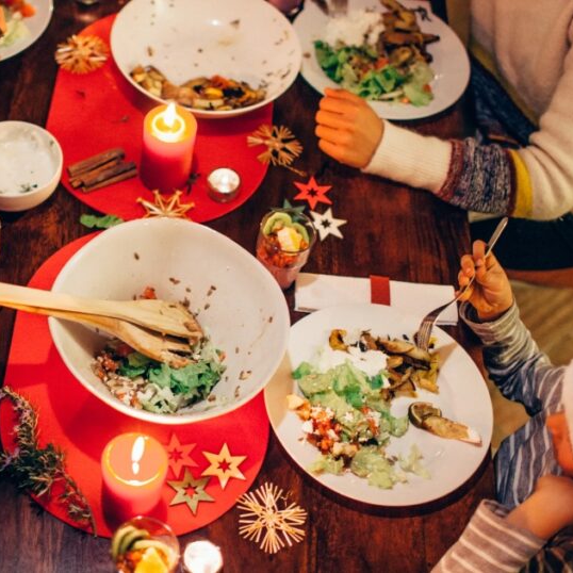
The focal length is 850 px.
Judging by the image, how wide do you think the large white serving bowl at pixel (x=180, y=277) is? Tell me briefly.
11.1 in wide.

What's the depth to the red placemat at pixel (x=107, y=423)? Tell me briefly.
40.0 in or so.

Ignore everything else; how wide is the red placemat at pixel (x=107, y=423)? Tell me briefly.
About 13.3 in.

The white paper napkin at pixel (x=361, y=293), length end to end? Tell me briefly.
Around 8.3 in, longest side.

